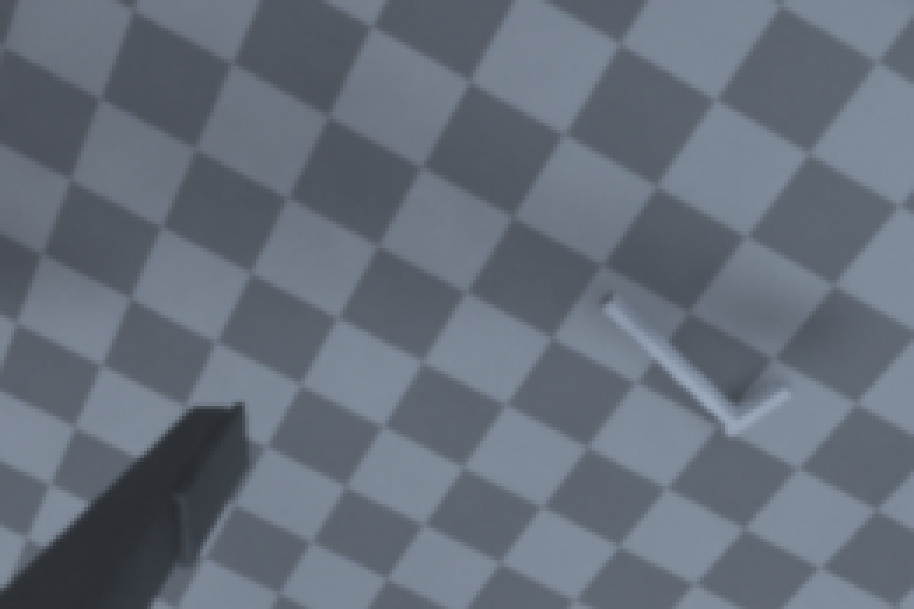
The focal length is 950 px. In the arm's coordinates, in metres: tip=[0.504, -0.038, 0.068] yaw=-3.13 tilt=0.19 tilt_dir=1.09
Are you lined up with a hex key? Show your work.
Hex key: pixel (691, 376)
Where the gripper would land: (620, 329)
Offset right in the image ≈ 0.012 m
Offset up in the image ≈ -0.006 m
Image right, in the arm's axes = (cos(yaw), sin(yaw)) = (cos(-3.13), sin(-3.13)) = (-1.000, -0.012)
Image up, in the arm's axes = (-sin(yaw), cos(yaw)) = (0.012, -1.000)
Move = offset right * image right + offset up * image up = 0.012 * (-1.000, -0.012) + (-0.006) * (0.012, -1.000) = (-0.012, 0.006) m
Target = tip + move = (0.504, -0.038) + (-0.012, 0.006) = (0.492, -0.032) m
Distance to move = sqrt((-0.012)^2 + 0.006^2) = 0.013 m
Lined up (within 0.02 m)? 0.013 < 0.02, so yes
